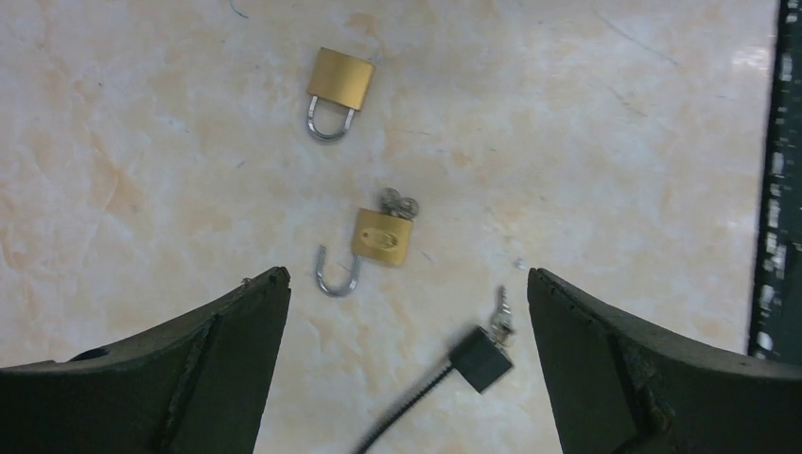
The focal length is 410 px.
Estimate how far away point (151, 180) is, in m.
0.285
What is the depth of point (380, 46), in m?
0.274
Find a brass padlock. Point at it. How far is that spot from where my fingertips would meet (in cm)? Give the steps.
Where the fingertips would meet: pixel (407, 280), depth ≈ 14.9 cm
Brass padlock: pixel (343, 73), depth ≈ 26.5 cm
Ahead = object depth - fingertip depth = 26.5 - 14.9 = 11.6 cm
Right of the fingertips ≈ -4.1 cm
Down from the fingertips ≈ -11.9 cm
Distance = sqrt(ahead^2 + right^2 + down^2) = sqrt(11.6^2 + (-4.1)^2 + (-11.9)^2) = 17.1 cm
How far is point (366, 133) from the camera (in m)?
0.280
